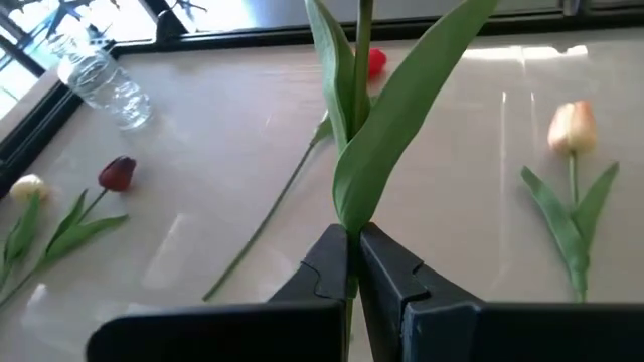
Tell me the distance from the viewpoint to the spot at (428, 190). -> Roughly 306 mm from the viewpoint.
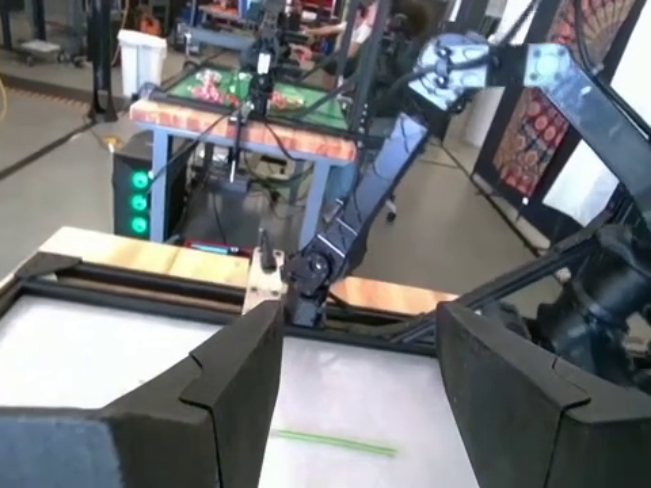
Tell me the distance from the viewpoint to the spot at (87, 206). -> Roughly 2544 mm from the viewpoint.
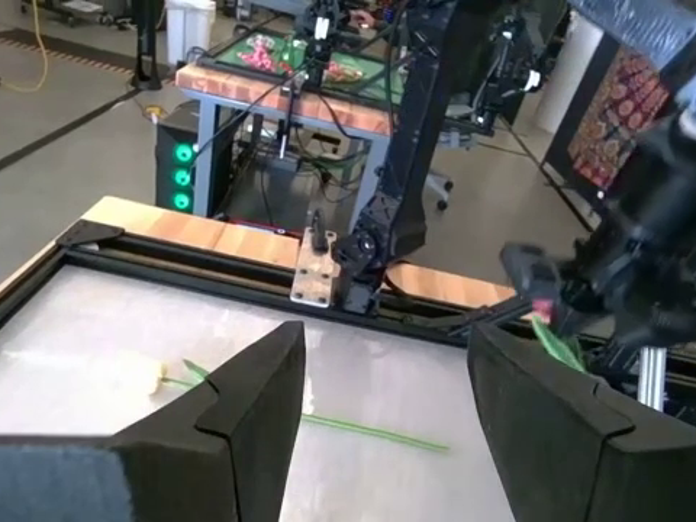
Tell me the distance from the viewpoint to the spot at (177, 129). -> Roughly 2002 mm from the viewpoint.
